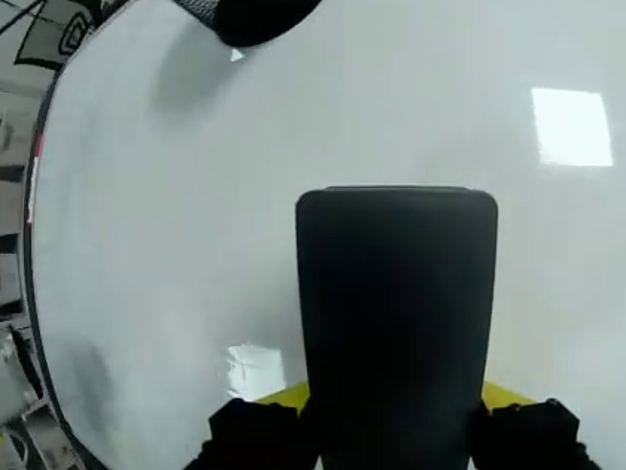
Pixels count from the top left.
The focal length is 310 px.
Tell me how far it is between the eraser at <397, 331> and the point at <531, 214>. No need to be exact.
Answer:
82 millimetres
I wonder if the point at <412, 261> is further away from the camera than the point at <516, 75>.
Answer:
nope
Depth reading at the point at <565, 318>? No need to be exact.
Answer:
98 millimetres
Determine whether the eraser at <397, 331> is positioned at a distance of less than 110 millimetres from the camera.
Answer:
yep
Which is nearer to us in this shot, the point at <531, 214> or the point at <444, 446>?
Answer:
the point at <444, 446>
